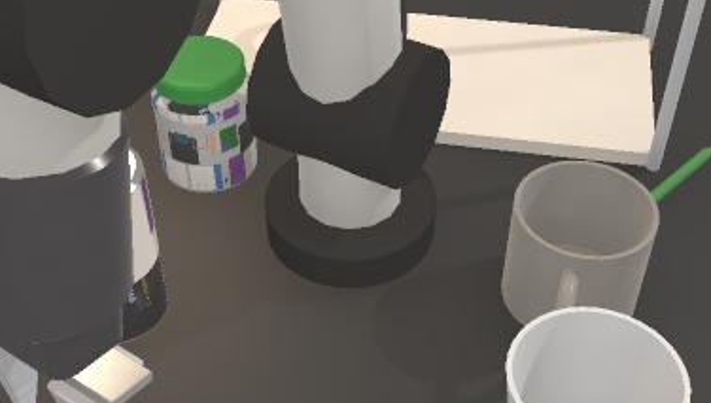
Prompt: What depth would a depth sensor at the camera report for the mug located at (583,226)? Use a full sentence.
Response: The depth of the mug located at (583,226) is 27.3in.

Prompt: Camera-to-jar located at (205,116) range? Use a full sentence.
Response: The range from the camera to the jar located at (205,116) is 27.4in.

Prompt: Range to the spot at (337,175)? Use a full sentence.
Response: The distance from the camera to the spot at (337,175) is 25.4in.

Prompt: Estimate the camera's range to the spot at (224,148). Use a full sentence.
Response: Seen from the camera, the spot at (224,148) lies at a depth of 28.4in.

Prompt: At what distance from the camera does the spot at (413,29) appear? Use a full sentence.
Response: The spot at (413,29) sits 34.8in from the camera.

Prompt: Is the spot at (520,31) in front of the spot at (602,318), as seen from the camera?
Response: No

